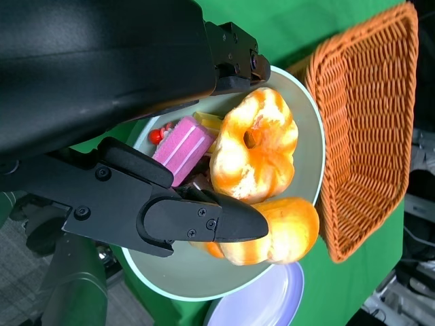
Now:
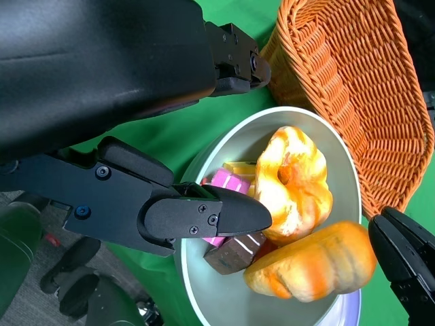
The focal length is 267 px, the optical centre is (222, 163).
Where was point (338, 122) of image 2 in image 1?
[330, 166]
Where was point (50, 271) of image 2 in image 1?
[19, 200]
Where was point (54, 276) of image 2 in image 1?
[22, 205]
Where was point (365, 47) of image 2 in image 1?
[377, 93]
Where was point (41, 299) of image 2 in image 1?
[5, 224]
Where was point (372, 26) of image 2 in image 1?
[391, 76]
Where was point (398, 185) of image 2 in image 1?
[362, 222]
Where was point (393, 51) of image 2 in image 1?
[400, 105]
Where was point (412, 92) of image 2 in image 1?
[403, 145]
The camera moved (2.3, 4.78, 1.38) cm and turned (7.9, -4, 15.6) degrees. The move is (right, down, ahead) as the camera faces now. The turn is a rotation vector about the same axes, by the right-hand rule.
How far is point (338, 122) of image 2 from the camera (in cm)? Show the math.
Same point in image 1: (330, 166)
Lens distortion: small
With the camera's turn undone = (330, 166) rotated by (-7.9, 4, -15.6) degrees = (354, 170)
Shift in y = 170 - 122 = 48 px
Pixels from centre = 170 - 163 = 7 px
Depth = (focal length * move down - pixels from centre * move ahead) / shift = (267 * 4.78 - 7 * 1.38) / 48 = (1276.26 - 9.66) / 48 = 1266.6 / 48 = 26.4 cm
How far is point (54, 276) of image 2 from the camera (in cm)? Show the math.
Same point in image 1: (22, 205)
Lens distortion: small
With the camera's turn undone = (22, 205) rotated by (-7.9, 4, -15.6) degrees = (65, 291)
Shift in y = 291 - 276 = 15 px
Pixels from centre = 291 - 163 = 128 px
Depth = (focal length * move down - pixels from centre * move ahead) / shift = (267 * 4.78 - 128 * 1.38) / 15 = (1276.26 - 176.64) / 15 = 1099.62 / 15 = 73.3 cm
